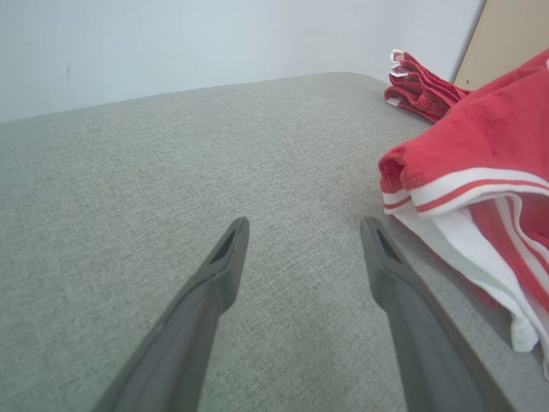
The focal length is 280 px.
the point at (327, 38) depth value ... 0.69 m
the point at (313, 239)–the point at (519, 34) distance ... 1.24 m
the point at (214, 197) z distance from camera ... 0.19 m
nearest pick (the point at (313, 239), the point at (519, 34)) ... The point at (313, 239)
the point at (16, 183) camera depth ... 0.19 m
